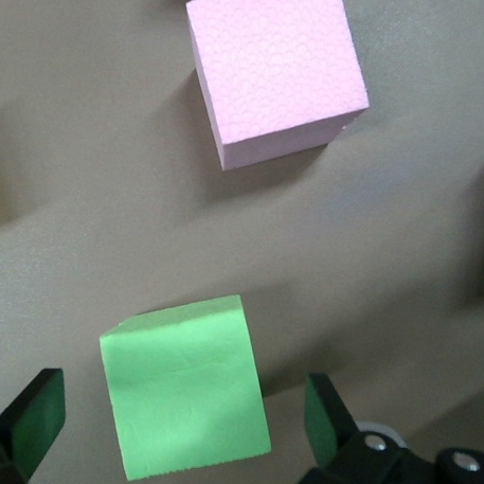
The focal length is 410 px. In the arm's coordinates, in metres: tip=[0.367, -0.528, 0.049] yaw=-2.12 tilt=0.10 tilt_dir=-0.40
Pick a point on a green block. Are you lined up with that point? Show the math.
Green block: pixel (184, 392)
Spot straight below the gripper: (184, 393)
Offset right in the picture ≈ 0.000 m
Offset up in the picture ≈ 0.001 m
Picture right, in the arm's axes = (cos(yaw), sin(yaw)) = (cos(-2.12), sin(-2.12)) = (-0.522, -0.853)
Picture up, in the arm's axes = (-sin(yaw), cos(yaw)) = (0.853, -0.522)
Move = offset right · picture right + offset up · picture up = 0.000 · (-0.522, -0.853) + 0.001 · (0.853, -0.522) = (0.001, -0.001) m
Target = tip + move = (0.367, -0.528) + (0.001, -0.001) = (0.368, -0.529) m
Distance to move = √(0.001² + (-0.001)²) = 0.001 m
Lined up (within 0.02 m)? 0.001 < 0.02, so yes
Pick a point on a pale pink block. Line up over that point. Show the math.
Pale pink block: pixel (279, 69)
Spot straight below the gripper: (184, 393)
Offset right in the picture ≈ 0.040 m
Offset up in the picture ≈ 0.128 m
Picture right, in the arm's axes = (cos(yaw), sin(yaw)) = (cos(-2.12), sin(-2.12)) = (-0.522, -0.853)
Picture up, in the arm's axes = (-sin(yaw), cos(yaw)) = (0.853, -0.522)
Move = offset right · picture right + offset up · picture up = 0.040 · (-0.522, -0.853) + 0.128 · (0.853, -0.522) = (0.088, -0.101) m
Target = tip + move = (0.367, -0.528) + (0.088, -0.101) = (0.455, -0.629) m
Distance to move = √(0.088² + (-0.101)²) = 0.134 m
Lined up before moving (within 0.02 m)? 0.134 ≥ 0.02, so no
